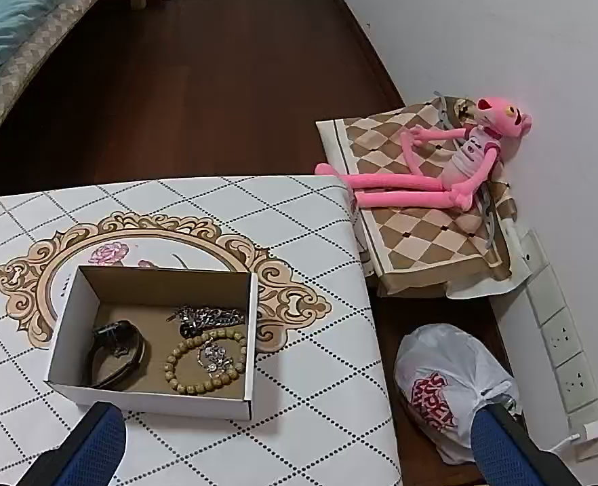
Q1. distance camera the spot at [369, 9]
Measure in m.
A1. approximately 1.60 meters

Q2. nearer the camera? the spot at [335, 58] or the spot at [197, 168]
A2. the spot at [197, 168]

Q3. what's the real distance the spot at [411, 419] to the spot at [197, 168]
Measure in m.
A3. approximately 0.88 meters

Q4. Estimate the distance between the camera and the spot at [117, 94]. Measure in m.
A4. approximately 1.41 meters

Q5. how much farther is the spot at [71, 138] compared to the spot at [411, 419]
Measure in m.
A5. approximately 0.47 meters

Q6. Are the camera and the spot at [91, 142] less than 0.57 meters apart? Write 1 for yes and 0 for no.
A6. 0

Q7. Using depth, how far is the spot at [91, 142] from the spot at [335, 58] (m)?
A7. approximately 1.04 meters

